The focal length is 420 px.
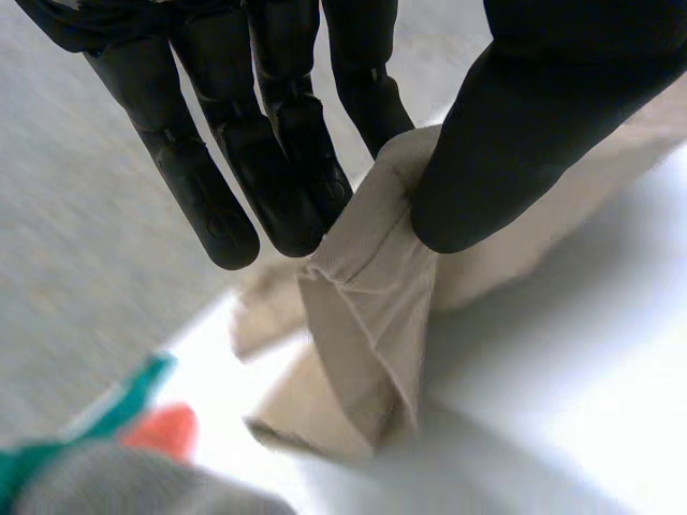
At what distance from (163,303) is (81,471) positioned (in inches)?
14.22

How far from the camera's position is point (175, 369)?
51.6cm

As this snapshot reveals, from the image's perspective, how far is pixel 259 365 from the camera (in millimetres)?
390

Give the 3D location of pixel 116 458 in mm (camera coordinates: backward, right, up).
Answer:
(-277, -151, -131)

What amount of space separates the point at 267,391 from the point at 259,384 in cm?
2.6

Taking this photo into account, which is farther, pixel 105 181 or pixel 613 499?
pixel 105 181

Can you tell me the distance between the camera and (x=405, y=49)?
0.73 m

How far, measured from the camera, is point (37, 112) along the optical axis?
506mm

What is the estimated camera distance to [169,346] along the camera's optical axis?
2.035ft

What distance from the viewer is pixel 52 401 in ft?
1.87

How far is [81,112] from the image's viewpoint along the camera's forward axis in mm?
526

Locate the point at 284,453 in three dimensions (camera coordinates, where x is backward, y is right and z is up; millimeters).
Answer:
(-274, -39, -126)

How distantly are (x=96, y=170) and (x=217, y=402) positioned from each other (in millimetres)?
364

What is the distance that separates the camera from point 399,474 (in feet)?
0.69

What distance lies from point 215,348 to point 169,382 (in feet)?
0.23

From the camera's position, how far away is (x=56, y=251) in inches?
21.31

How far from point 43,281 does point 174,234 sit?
0.17m

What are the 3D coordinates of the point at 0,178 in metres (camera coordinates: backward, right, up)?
(-0.502, -0.414, 0.099)

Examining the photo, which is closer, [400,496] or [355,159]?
[400,496]

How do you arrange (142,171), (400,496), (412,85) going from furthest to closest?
(412,85)
(142,171)
(400,496)

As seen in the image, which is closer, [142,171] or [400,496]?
[400,496]

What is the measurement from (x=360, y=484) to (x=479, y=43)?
2.725ft

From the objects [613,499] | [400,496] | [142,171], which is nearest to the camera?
[613,499]
